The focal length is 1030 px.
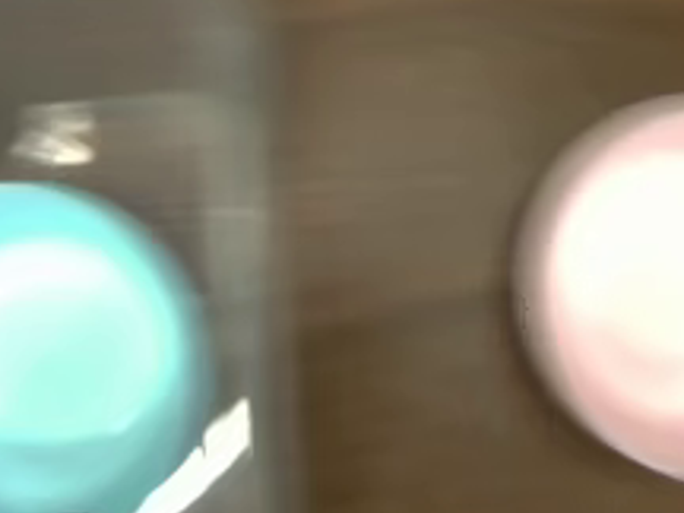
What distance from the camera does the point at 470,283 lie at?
0.37 metres

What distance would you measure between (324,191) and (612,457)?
0.14 metres

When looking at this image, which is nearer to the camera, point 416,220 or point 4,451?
point 4,451

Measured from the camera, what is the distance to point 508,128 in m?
0.37

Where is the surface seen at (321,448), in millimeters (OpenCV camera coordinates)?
(-7, 67, 368)

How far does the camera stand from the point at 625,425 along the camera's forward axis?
35.9 cm

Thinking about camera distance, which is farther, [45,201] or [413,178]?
[413,178]

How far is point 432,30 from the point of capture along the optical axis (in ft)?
1.23

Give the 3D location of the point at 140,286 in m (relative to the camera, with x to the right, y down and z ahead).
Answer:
(-0.068, 0.010, 0.347)

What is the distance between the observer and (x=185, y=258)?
37.0 cm

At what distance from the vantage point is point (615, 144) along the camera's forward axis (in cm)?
36.7

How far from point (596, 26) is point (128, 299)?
194mm

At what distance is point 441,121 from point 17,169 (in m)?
0.15

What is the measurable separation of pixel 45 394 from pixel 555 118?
0.20 metres

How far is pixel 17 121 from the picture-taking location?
1.222 ft

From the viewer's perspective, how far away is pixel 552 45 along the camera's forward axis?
0.37 m

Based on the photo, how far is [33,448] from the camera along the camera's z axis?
1.123 ft

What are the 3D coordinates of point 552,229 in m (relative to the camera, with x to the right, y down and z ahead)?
(0.075, -0.010, 0.367)

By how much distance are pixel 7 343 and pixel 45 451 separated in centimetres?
3.8

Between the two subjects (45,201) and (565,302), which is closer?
(45,201)

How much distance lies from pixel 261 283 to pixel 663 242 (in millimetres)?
144
